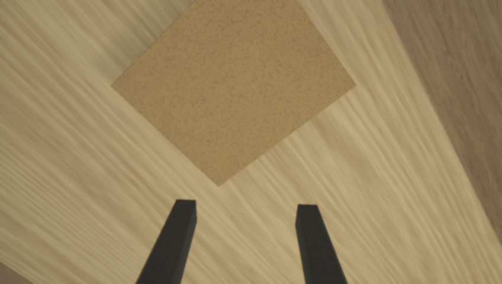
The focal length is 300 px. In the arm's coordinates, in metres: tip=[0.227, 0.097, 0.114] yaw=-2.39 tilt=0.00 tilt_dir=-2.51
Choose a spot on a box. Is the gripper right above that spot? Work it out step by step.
Box: pixel (234, 80)
Where the gripper would land: (251, 79)
Error right in the picture ≈ -0.017 m
Error up in the picture ≈ -0.002 m
Picture right, in the arm's axes = (cos(yaw), sin(yaw)) = (cos(-2.39), sin(-2.39)) = (-0.731, -0.683)
Picture up, in the arm's axes = (-sin(yaw), cos(yaw)) = (0.683, -0.731)
Move = error right × picture right + error up × picture up = -0.017 × (-0.731, -0.683) + (-0.002) × (0.683, -0.731) = (0.011, 0.013) m
Goal = tip + move = (0.227, 0.097) + (0.011, 0.013) = (0.238, 0.110) m
Length of the move = √(0.011² + 0.013²) = 0.017 m
Lined up (within 0.02 m)? 0.017 < 0.02, so yes
